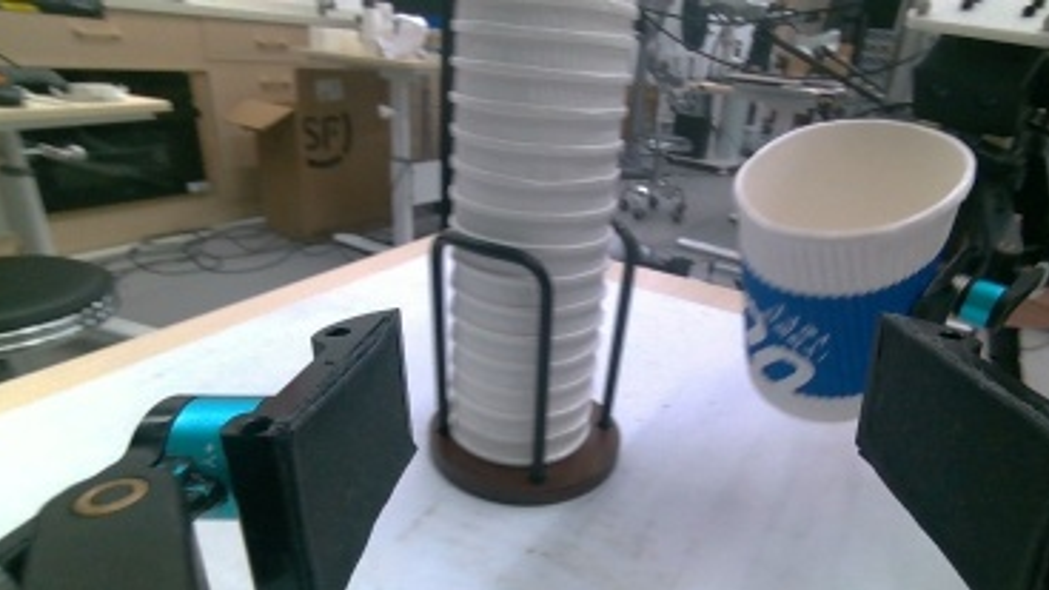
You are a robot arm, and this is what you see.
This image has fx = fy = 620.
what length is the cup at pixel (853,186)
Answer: roughly 11.4 cm
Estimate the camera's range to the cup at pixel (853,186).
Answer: roughly 23.9 cm
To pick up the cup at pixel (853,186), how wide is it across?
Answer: roughly 6.5 cm
